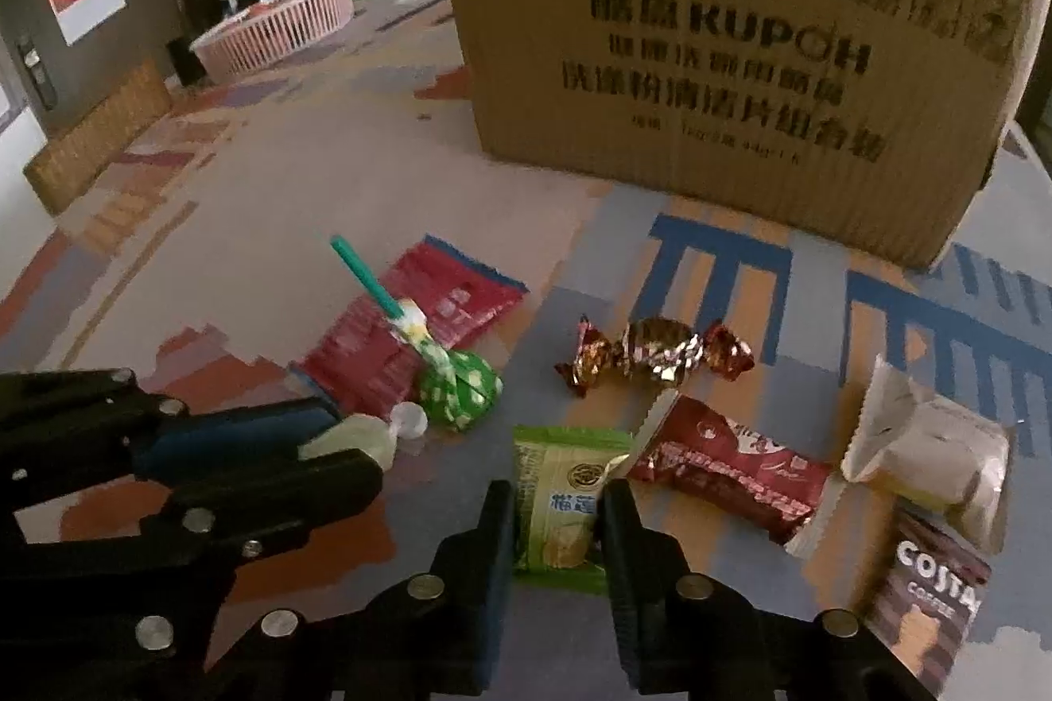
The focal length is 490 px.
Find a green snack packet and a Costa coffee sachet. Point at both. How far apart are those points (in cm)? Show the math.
Green snack packet: at (559, 523), depth ≈ 11.2 cm
Costa coffee sachet: at (929, 598), depth ≈ 10.1 cm
Offset across the image ≈ 11.3 cm
Depth offset = 11.2 - 10.1 = 1.1 cm
Total distance = √(offset across the image² + depth offset²) = √(11.3² + 1.1²) = 11.4 cm
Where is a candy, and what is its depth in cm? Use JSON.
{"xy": [352, 439], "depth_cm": 11.9}
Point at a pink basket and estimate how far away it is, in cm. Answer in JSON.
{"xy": [285, 22], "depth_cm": 43.6}
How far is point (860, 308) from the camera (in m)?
0.170
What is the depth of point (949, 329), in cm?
16.0
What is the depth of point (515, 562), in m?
0.111
